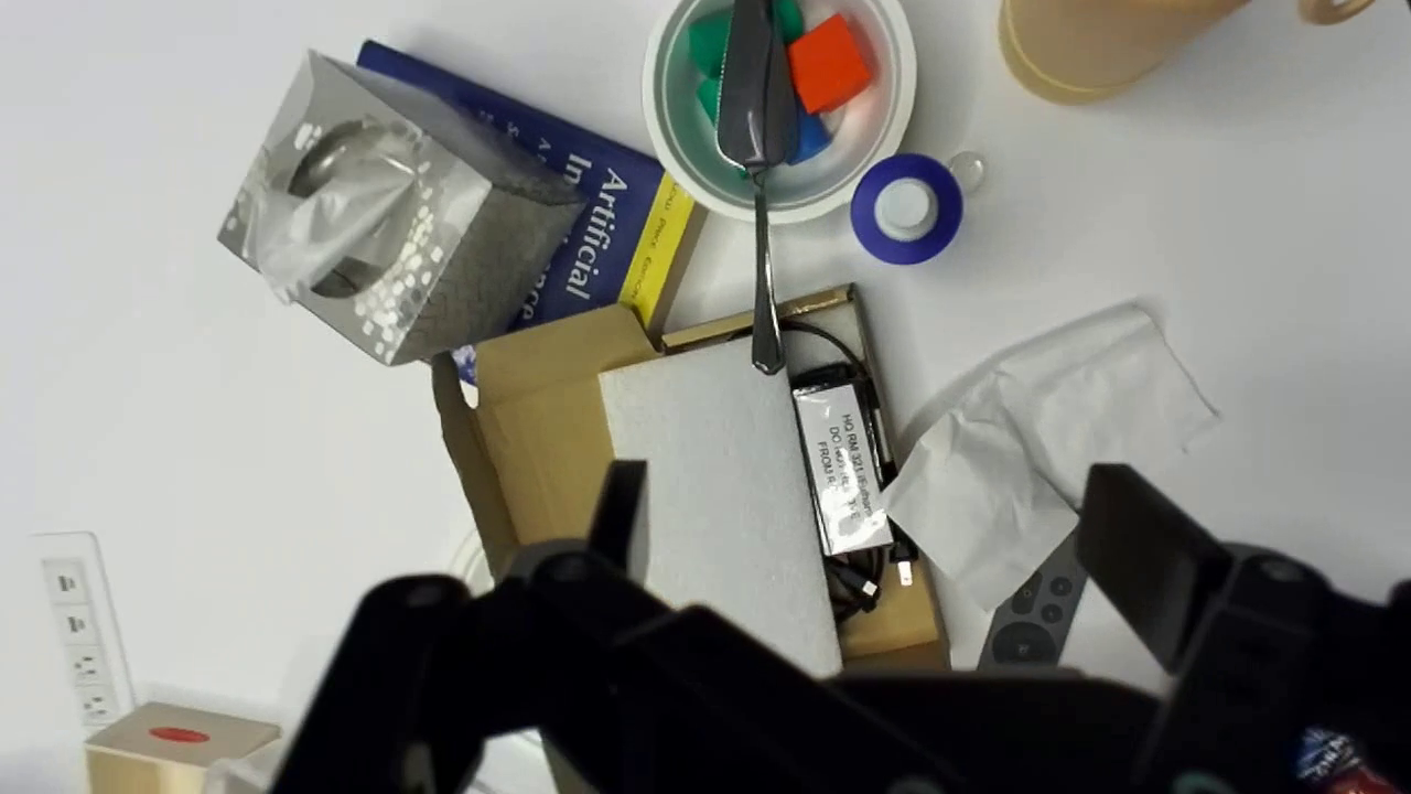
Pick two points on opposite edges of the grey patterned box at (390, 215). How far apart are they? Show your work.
True size ~ 15.4 cm
Edges: (267, 136), (521, 299)
Size in pixels = sqrt((521 - 267)**2 + (299 - 136)**2) = 302 px
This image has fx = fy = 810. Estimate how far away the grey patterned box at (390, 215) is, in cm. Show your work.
Distance from the camera = focal length * true size / size in pixels = 810 * 15.4 / 302 = 41.3 cm
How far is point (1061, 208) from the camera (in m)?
0.484
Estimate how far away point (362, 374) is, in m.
0.579
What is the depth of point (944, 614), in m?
0.532
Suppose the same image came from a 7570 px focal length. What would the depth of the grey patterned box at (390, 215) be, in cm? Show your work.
Distance from the camera = focal length * true size / size in pixels = 7570 * 15.4 / 302 = 386.0 cm
